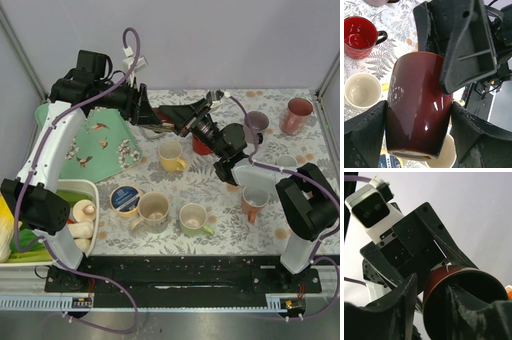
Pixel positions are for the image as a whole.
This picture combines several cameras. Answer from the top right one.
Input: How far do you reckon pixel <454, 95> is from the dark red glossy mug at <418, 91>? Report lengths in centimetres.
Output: 46.6 cm
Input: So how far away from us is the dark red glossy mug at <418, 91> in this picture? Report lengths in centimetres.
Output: 12.0 cm
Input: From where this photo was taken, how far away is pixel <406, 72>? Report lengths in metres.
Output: 0.130 m
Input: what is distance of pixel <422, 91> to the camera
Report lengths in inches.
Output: 4.7 in
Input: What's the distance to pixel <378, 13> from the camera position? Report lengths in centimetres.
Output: 48.7 cm
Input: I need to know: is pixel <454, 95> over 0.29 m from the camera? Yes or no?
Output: yes
